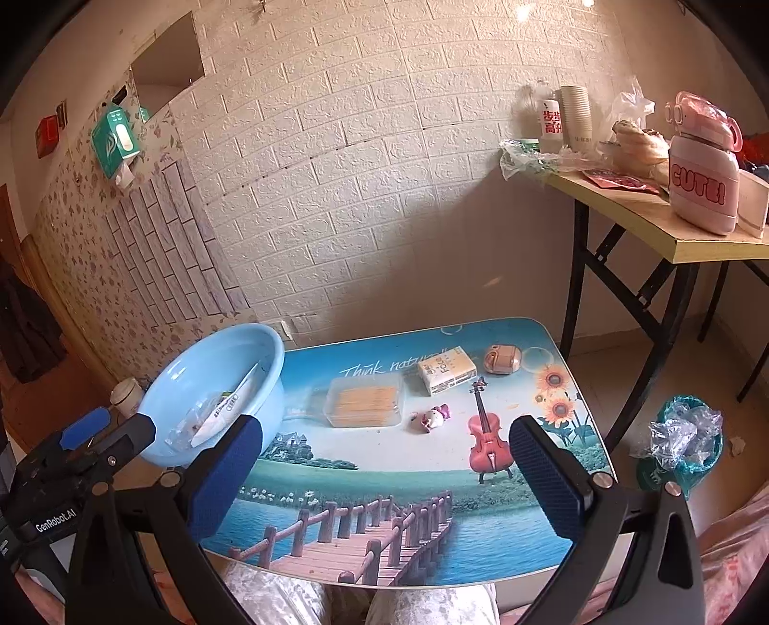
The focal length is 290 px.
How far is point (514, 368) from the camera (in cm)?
33.2
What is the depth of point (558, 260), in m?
0.77
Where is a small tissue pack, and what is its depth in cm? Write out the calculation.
Position in the image: (446, 370)
Edge pixels: (422, 380), (471, 360)
Size in pixels = √((471 - 422)² + (380 - 360)²) = 53 px
True size ≈ 6.5 cm
Depth = focal length × true size / size in pixels = 290 × 6.5 / 53 = 35.6 cm
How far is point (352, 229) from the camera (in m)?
0.78
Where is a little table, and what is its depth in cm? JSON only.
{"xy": [481, 519], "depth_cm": 21.3}
